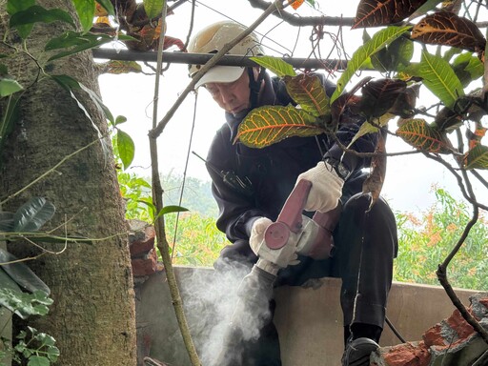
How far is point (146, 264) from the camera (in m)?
2.818
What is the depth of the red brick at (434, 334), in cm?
146.9
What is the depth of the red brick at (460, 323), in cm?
142.2
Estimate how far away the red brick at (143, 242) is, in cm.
272.9
